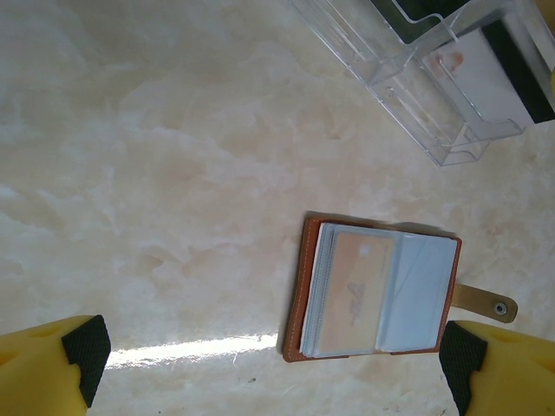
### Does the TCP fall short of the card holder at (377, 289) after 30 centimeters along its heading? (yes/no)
No

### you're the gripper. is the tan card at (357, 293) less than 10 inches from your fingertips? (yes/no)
Yes

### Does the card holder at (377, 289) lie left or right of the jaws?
right

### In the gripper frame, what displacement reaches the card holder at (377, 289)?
Right 7.8 centimeters; down 9.5 centimeters; forward 13.7 centimeters

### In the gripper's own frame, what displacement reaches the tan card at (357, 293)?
Right 6.1 centimeters; down 9.2 centimeters; forward 13.0 centimeters

